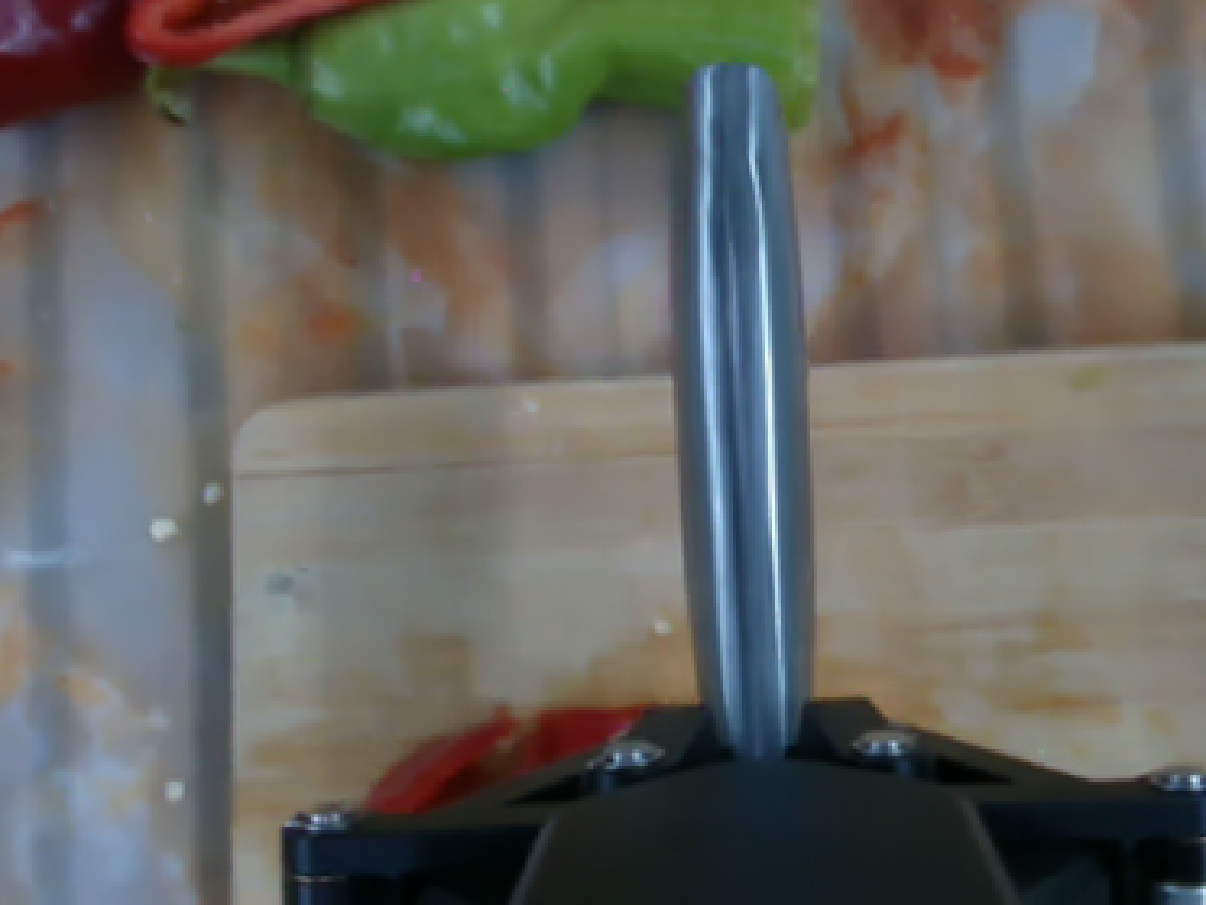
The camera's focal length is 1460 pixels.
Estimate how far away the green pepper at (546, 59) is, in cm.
34.4
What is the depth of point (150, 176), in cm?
37.0
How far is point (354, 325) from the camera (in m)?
0.362
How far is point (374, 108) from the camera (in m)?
0.344
